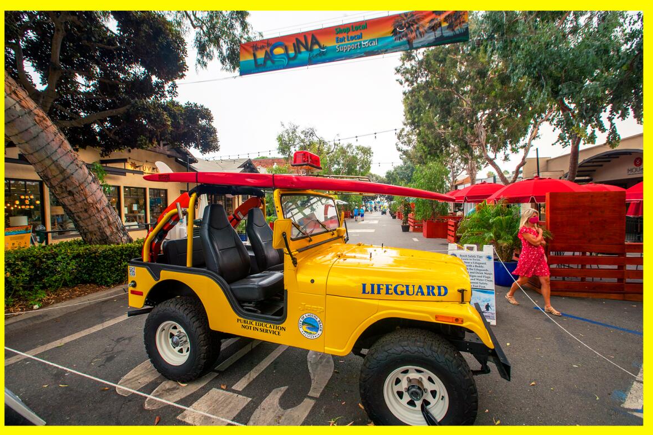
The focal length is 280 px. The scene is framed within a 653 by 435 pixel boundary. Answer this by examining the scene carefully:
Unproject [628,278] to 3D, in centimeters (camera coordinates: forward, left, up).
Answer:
(559, -599, -121)

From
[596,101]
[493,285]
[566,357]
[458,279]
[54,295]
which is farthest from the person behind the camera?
[596,101]

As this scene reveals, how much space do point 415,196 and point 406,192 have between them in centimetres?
11

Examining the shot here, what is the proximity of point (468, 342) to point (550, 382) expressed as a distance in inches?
62.0

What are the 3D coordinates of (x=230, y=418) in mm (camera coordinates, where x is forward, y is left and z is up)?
(2454, 853, -1782)

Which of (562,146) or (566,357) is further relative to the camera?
(562,146)

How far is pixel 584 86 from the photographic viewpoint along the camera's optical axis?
6.80 meters

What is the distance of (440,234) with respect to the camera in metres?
14.7

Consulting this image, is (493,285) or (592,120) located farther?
(592,120)

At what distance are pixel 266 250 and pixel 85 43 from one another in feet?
29.1

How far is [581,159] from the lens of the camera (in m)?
17.3

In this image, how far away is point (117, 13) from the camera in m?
7.87

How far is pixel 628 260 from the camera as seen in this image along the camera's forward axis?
18.2 feet

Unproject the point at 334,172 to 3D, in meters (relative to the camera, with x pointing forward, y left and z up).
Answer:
(26.94, -0.72, 4.33)

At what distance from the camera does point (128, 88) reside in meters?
9.55

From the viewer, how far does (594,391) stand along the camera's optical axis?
283 centimetres

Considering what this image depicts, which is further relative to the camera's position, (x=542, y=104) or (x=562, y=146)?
(x=562, y=146)

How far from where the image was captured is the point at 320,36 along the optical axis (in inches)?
322

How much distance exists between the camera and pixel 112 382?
9.71 feet

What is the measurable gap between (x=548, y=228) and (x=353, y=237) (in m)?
9.62

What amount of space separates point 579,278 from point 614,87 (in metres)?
4.64

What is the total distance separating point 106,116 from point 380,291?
10874 mm

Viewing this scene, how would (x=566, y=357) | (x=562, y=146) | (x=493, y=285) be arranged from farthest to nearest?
(x=562, y=146) → (x=493, y=285) → (x=566, y=357)
